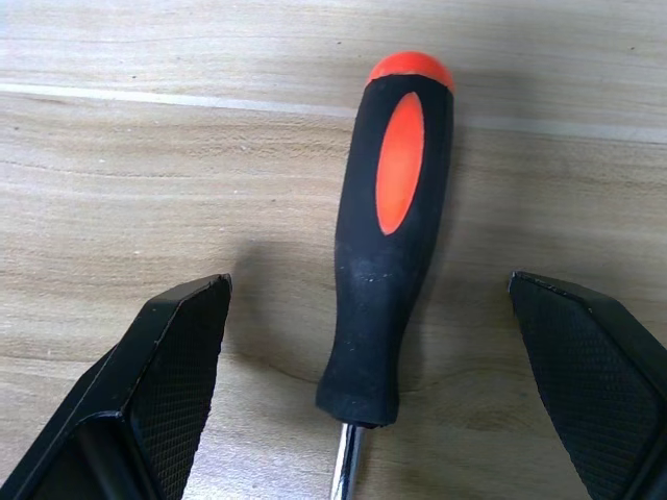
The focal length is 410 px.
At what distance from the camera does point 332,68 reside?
128mm

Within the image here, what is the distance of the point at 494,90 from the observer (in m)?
0.12

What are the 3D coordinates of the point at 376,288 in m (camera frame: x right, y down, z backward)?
(0.010, 0.008, -0.091)

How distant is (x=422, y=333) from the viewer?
10.5 centimetres

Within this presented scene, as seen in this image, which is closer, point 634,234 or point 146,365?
point 146,365

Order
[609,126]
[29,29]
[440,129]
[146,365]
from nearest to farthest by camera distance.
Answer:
[146,365] → [440,129] → [609,126] → [29,29]

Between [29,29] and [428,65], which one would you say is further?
[29,29]

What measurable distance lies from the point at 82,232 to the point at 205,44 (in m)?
0.07

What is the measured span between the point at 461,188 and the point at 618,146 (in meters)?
0.05

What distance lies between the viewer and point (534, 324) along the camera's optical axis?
0.09m

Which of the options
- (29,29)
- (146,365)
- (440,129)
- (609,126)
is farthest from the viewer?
(29,29)

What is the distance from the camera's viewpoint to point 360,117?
102mm

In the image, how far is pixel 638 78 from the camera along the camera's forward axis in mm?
120

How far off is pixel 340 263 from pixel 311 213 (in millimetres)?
25

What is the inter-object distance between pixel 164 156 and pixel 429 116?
7.9cm

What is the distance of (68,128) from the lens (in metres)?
0.13

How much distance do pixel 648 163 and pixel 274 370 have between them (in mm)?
117

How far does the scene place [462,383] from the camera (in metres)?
0.10

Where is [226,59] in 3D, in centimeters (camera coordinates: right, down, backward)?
(-3.4, -6.1, -13.0)

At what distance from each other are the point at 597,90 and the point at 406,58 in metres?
0.06

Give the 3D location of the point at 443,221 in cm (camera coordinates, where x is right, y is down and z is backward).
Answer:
(3.0, -0.8, -11.2)

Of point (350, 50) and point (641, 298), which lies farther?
point (350, 50)

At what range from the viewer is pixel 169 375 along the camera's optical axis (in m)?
0.07
